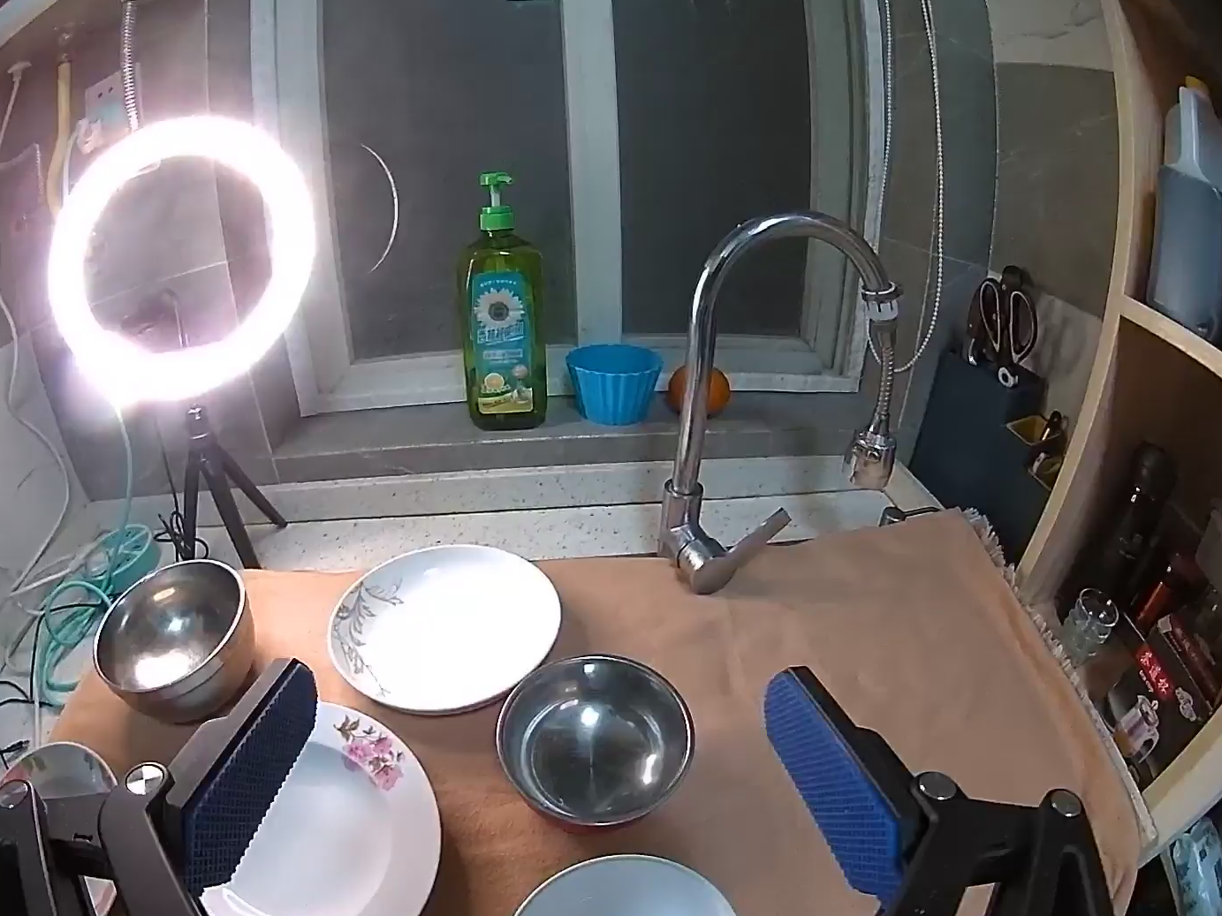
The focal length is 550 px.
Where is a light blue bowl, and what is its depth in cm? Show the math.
Pixel: (600, 383)
Edge pixels: (572, 384), (656, 384)
Span in pixels = 656 − 572 = 84 px
True span ≈ 9.4 cm
Distance from the camera = focal length × true span / span in pixels = 550 × 9.4 / 84 = 61.5 cm
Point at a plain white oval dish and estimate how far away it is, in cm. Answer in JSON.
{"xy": [443, 627], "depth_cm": 43.0}
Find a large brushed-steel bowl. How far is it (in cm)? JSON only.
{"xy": [172, 651], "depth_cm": 36.7}
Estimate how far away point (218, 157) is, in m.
0.335
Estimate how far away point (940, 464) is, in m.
0.548
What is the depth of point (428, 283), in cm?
62.9
